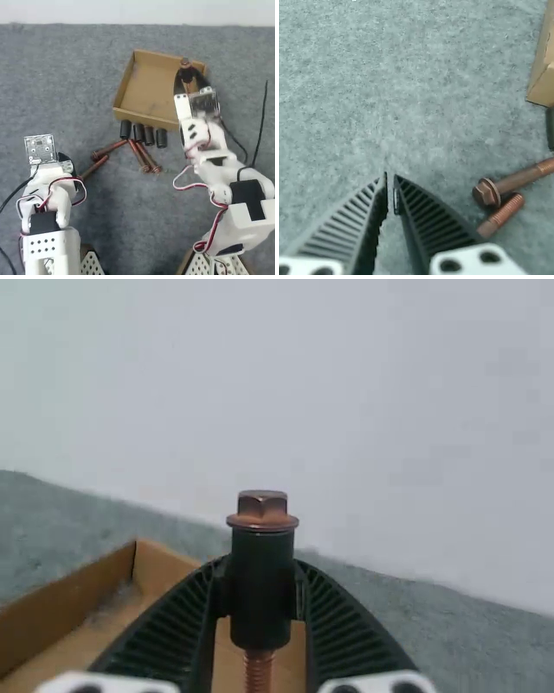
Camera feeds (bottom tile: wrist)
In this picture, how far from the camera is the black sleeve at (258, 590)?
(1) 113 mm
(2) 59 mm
(1)
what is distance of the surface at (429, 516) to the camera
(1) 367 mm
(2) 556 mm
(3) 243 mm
(1)
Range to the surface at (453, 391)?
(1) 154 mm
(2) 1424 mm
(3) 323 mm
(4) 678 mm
(3)
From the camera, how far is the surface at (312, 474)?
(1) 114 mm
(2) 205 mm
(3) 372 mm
(3)
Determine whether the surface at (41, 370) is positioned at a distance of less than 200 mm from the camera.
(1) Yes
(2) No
(2)
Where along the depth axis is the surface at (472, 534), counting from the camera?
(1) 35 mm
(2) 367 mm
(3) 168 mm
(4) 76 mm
(2)
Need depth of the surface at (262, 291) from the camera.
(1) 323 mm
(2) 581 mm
(1)
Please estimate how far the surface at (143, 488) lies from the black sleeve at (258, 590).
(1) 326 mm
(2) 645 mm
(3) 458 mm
(1)
